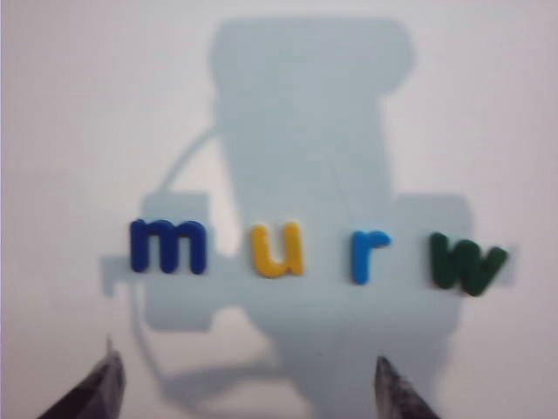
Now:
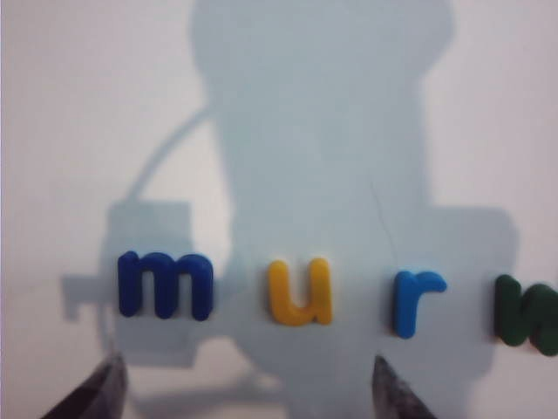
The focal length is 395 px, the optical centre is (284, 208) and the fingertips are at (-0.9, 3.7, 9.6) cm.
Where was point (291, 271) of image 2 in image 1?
[270, 233]
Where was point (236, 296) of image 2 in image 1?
[227, 255]
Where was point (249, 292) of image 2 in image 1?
[239, 254]
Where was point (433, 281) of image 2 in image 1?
[380, 237]
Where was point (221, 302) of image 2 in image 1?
[216, 261]
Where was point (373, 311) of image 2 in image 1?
[335, 264]
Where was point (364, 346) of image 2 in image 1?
[329, 292]
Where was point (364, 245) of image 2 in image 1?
[327, 211]
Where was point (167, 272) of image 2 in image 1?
[170, 234]
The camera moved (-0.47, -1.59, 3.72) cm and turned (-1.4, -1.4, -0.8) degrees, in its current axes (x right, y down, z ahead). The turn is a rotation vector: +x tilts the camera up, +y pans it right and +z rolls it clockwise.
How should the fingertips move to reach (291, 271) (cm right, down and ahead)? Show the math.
In image 1: (270, 233)
Lens distortion: small
Without the rotation = (270, 233) rotated by (1.4, 1.4, 0.8) degrees = (279, 223)
Shift in y = 223 - 271 = -48 px
Pixels from centre = 223 - 208 = 15 px
Depth = (focal length * move down - pixels from centre * move ahead) / shift = (395 * (-1.59) - 15 * 3.72) / (-48) = (-628.05 - 55.8) / (-48) = -683.85 / (-48) = 14.2 cm
Right of the camera = (x - centre x) * depth / focal length = (291 - 284) * 14.2 / 395 = 0.3 cm
Down from the camera = (y - centre y) * depth / focal length = (271 - 208) * 14.2 / 395 = 2.3 cm
From the fingertips = (right, down, depth) - fingertips = (0.3, 2.3, 14.2) - (-0.9, 3.7, 9.6) = (1.2, -1.4, 4.6) cm
Would closing now pinch that exact spot? no
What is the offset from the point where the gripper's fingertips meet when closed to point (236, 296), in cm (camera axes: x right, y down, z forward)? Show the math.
In image 1: (227, 255)
Lens distortion: small
Without the rotation = (227, 255) rotated by (1.4, 1.4, 0.8) degrees = (236, 244)
Shift in y = 244 - 296 = -52 px
Pixels from centre = 244 - 208 = 36 px
Depth = (focal length * move down - pixels from centre * move ahead) / shift = (395 * (-1.59) - 36 * 3.72) / (-52) = (-628.05 - 133.92) / (-52) = -761.97 / (-52) = 14.7 cm
Right of the camera = (x - centre x) * depth / focal length = (236 - 284) * 14.7 / 395 = -1.8 cm
Down from the camera = (y - centre y) * depth / focal length = (296 - 208) * 14.7 / 395 = 3.3 cm
From the fingertips = (right, down, depth) - fingertips = (-1.8, 3.3, 14.7) - (-0.9, 3.7, 9.6) = (-0.9, -0.4, 5.1) cm
Would closing now pinch that exact spot? no
